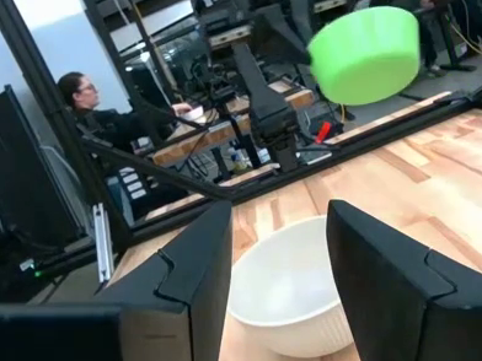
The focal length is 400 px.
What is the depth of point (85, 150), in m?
0.761
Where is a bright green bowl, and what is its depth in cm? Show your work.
Pixel: (364, 48)
Opposite edges: (311, 64), (418, 48)
Size in the image = √((418 - 311)² + (64 - 48)²) = 108 px
Physical size ≈ 9.7 cm
Distance = focal length · physical size / size in the image = 400 · 9.7 / 108 = 35.9 cm
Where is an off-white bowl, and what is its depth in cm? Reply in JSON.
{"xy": [284, 302], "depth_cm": 40.0}
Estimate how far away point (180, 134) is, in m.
1.937
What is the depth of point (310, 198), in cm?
66.9
